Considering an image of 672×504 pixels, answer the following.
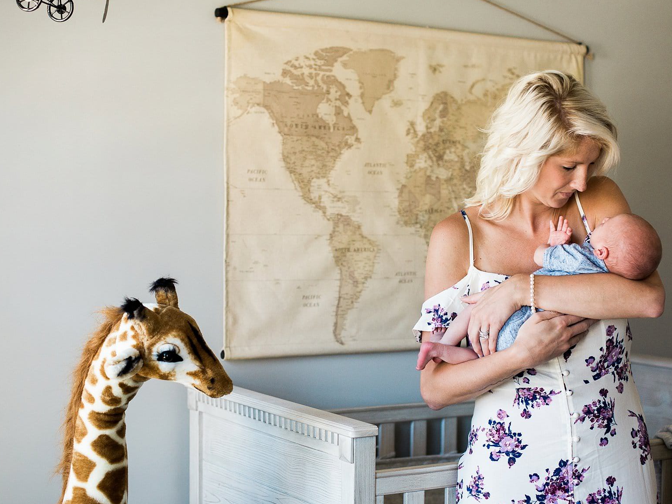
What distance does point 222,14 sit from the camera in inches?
79.4

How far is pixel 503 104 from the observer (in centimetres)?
139

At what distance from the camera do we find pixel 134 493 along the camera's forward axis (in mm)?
2000

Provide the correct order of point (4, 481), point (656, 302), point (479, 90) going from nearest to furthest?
point (656, 302), point (4, 481), point (479, 90)

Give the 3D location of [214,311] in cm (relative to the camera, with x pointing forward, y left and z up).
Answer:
(207, 33, -16)

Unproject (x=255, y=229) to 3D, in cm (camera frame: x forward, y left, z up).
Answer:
(207, 22, 6)

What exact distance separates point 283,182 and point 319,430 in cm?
84

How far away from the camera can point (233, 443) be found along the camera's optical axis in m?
1.76

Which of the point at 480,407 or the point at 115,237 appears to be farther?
the point at 115,237

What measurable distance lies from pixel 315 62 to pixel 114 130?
0.58 meters

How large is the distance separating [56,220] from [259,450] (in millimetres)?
784

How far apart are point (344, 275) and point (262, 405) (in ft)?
2.07

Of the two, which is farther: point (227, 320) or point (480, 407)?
point (227, 320)

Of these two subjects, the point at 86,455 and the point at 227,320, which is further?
the point at 227,320

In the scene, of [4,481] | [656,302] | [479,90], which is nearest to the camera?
[656,302]

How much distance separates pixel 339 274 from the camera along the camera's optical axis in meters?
2.17

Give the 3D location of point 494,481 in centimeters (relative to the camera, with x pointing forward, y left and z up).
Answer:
(131, -28, -41)

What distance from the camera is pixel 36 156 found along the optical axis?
6.19 feet

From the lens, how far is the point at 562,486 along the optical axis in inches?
50.5

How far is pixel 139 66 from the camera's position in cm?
197

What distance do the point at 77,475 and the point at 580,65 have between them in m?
1.97

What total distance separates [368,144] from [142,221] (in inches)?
26.4

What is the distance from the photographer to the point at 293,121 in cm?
209
